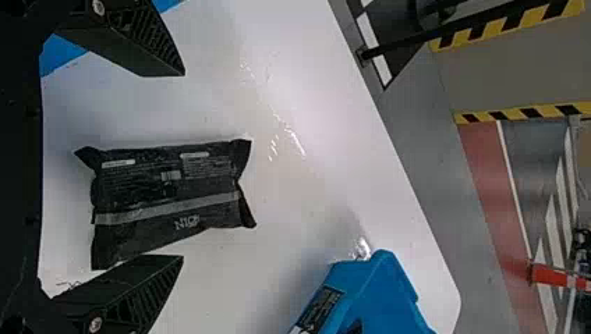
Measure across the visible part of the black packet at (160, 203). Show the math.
Real span ≈ 11.9 cm
Opposite edges: (93, 208), (245, 198)
Apparent span = √((245 - 93)² + (208 - 198)²) = 152 px
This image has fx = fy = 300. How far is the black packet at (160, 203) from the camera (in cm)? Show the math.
Depth = focal length · real span / apparent span = 300 · 11.9 / 152 = 23.5 cm
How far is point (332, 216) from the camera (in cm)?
39.1
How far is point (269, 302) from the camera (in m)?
0.329
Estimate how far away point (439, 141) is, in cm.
222.3
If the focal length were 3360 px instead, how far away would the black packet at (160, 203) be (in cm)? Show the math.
Depth = focal length · real span / apparent span = 3360 · 11.9 / 152 = 263.1 cm
